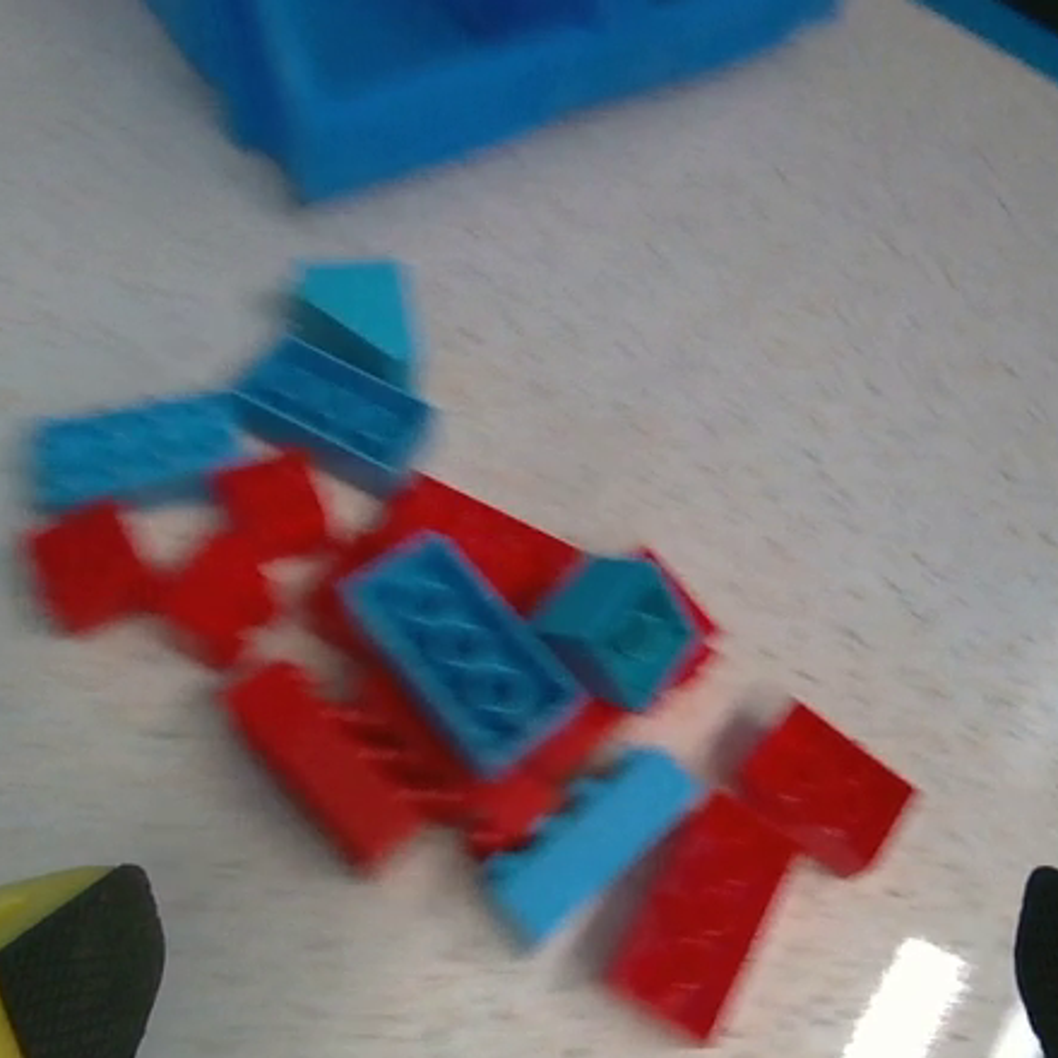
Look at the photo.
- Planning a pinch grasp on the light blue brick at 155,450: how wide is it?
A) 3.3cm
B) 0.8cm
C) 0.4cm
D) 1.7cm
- A
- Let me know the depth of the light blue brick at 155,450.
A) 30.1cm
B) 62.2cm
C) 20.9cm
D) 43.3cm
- A
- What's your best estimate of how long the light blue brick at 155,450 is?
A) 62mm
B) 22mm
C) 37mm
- A
